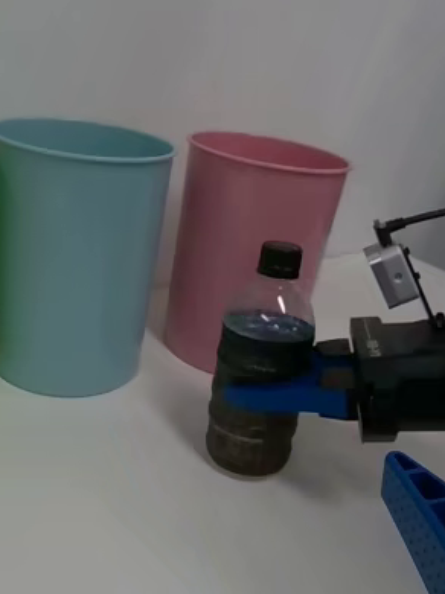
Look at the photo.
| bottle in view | yes |
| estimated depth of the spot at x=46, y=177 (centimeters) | 42 |
